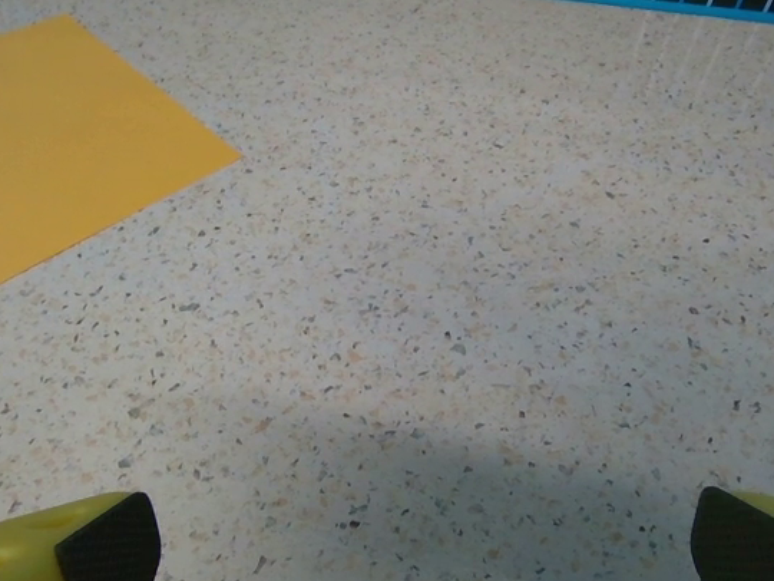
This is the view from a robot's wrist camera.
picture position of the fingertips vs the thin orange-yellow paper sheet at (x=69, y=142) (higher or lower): lower
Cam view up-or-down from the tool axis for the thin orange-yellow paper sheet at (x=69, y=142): up
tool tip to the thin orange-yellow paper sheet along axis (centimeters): 21
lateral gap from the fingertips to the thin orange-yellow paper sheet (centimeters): 17 to the left
